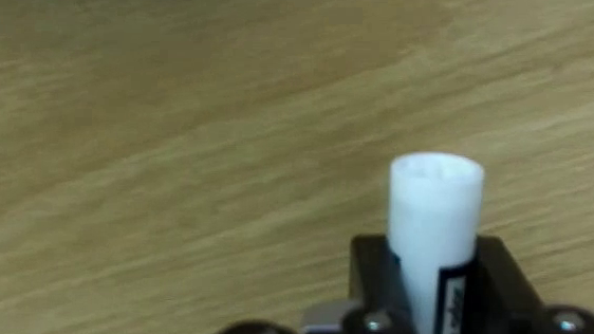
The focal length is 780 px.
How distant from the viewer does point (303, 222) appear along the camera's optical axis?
19.8cm

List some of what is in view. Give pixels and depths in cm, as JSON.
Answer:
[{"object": "marker", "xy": [435, 214], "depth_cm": 14.7}]

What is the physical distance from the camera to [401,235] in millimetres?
153

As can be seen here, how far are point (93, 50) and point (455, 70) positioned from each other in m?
0.083

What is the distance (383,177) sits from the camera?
194 millimetres

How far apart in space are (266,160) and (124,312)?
5.9 centimetres

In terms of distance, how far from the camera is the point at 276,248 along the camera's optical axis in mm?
201

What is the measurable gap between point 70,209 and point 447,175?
0.315 feet

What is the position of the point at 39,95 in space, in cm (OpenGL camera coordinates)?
(-6.0, 1.6, -18.0)

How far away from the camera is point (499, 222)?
0.661 feet

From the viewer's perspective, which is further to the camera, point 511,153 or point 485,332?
point 511,153

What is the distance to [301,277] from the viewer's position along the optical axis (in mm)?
205

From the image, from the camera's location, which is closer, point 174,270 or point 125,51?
point 125,51

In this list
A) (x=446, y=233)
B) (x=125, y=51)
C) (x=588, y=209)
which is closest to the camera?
(x=446, y=233)

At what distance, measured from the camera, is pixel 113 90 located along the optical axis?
0.180 m

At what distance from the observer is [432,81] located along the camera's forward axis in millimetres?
184

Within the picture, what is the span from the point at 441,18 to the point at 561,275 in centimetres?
8.1

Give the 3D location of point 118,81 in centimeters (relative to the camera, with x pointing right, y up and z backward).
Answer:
(-4.1, 2.0, -18.0)
